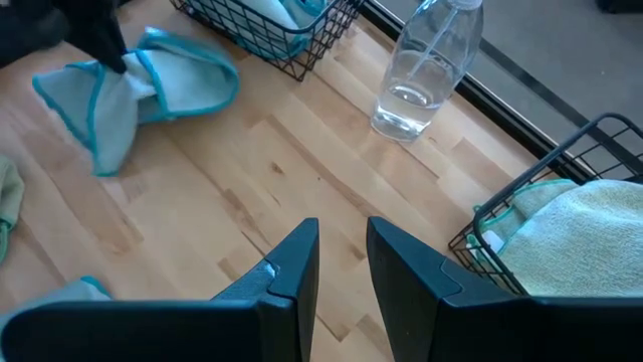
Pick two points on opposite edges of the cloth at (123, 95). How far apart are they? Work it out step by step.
Real size ≈ 19.1 cm
Edge pixels: (69, 128), (206, 45)
Apparent size = √((206 - 69)² + (128 - 45)²) = 160 px
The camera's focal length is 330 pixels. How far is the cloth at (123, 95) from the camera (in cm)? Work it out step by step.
Depth = focal length · real size / apparent size = 330 · 19.1 / 160 = 39.4 cm
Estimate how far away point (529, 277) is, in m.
0.306
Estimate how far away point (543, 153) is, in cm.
44.3
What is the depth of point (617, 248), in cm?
27.3
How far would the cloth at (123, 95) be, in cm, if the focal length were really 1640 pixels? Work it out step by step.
Depth = focal length · real size / apparent size = 1640 · 19.1 / 160 = 195.8 cm
